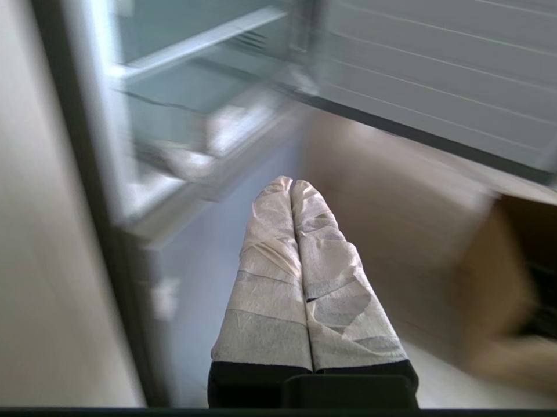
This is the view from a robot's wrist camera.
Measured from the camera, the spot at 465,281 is 1541 millimetres away.
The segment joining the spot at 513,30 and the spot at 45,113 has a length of 730 millimetres.
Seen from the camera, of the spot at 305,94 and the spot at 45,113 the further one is the spot at 305,94.
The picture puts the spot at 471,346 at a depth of 1374 millimetres.
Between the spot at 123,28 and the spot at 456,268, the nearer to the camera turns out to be the spot at 123,28.
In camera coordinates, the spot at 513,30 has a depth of 671 millimetres.
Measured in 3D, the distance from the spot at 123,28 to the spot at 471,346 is 1451 millimetres.
